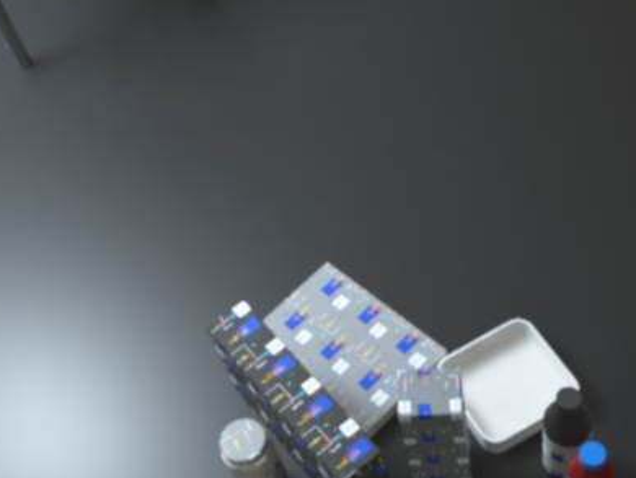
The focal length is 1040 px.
distance from camera to the box @ [305, 420] ... 4 feet.
closest between the surface at [235, 402] and the surface at [232, 12] ... The surface at [235, 402].
relative depth the surface at [561, 88] wrt the surface at [372, 411] ... 1 foot.
